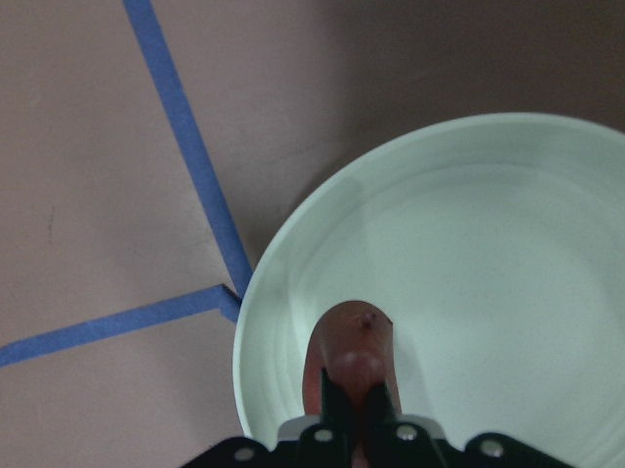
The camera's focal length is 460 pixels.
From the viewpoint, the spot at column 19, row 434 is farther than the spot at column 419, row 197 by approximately 1.6 inches.
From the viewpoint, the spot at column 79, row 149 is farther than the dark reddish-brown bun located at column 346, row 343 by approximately 1.6 inches.
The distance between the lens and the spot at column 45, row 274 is 8.0 inches.
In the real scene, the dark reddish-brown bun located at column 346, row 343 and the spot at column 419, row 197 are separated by 2.8 inches, point to point.
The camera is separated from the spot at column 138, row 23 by 7.0 inches.
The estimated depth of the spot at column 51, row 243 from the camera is 7.9 inches.
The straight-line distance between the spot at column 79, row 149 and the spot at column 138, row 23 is 2.2 inches.
